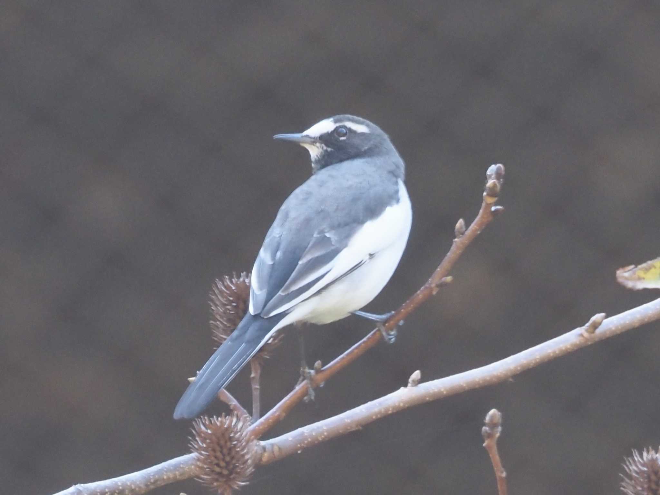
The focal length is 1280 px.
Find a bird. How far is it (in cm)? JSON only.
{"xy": [319, 247], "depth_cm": 63.9}
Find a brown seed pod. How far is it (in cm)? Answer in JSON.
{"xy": [234, 311], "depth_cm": 59.4}
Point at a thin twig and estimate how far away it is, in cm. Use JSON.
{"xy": [400, 313], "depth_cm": 58.2}
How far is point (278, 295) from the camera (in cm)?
60.3
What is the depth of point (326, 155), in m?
0.793
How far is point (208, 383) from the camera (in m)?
0.550
